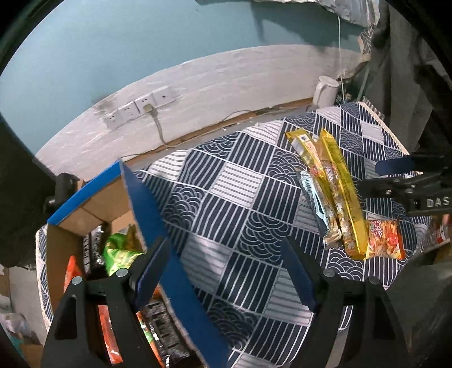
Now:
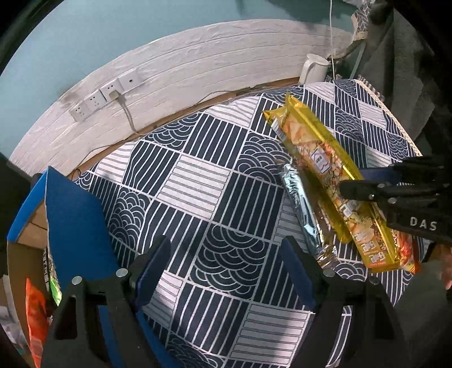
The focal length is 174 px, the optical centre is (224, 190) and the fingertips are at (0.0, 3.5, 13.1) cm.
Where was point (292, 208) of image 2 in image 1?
[307, 202]
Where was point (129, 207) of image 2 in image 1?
[185, 198]
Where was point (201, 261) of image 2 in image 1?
[244, 236]
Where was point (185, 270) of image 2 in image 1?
[233, 242]
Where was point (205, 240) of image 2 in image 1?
[247, 222]
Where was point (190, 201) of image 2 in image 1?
[235, 195]
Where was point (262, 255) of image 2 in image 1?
[286, 234]
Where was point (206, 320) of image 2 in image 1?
[246, 282]
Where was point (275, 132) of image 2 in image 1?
[294, 148]
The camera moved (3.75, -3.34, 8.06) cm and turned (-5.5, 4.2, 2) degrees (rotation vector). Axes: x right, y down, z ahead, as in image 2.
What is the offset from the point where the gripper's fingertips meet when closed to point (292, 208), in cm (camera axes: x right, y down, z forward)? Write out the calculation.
In image 1: (307, 202)
Lens distortion: small
Without the rotation = (307, 202) rotated by (5.5, -4.2, -2) degrees = (292, 183)
Disparity in y = 183 − 208 = -25 px
Pixels from centre = 183 − 190 = -7 px
Depth = (focal length × move down − pixels from centre × move ahead) / disparity = (174 × (-3.34) − (-7) × 8.06) / (-25) = (-581.16 − (-56.42)) / (-25) = -524.74 / (-25) = 21.0 cm
Right of the camera ≈ 8.6 cm
Down from the camera ≈ 2.3 cm
From the fingertips = (right, down, depth) − fingertips = (8.6, 2.3, 21.0) − (0.0, 3.5, 13.1) = (8.6, -1.2, 7.9) cm
Would closing now pinch that exact spot? no
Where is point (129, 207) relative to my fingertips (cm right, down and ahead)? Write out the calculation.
In image 1: (185, 198)
Lens distortion: too large to triangulate
Depth by eye ≈ 20.4 cm
Right of the camera ≈ -12.6 cm
Down from the camera ≈ 2.1 cm
From the fingertips = (right, down, depth) − fingertips = (-12.6, 2.1, 20.4) − (0.0, 3.5, 13.1) = (-12.6, -1.4, 7.3) cm
Would closing now pinch that exact spot? no
